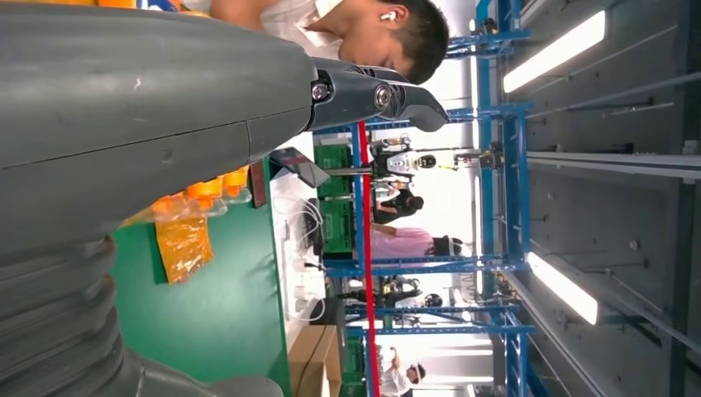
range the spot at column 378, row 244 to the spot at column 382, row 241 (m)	0.04
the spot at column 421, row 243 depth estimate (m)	2.41
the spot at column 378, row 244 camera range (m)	2.41
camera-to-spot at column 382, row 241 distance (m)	2.40
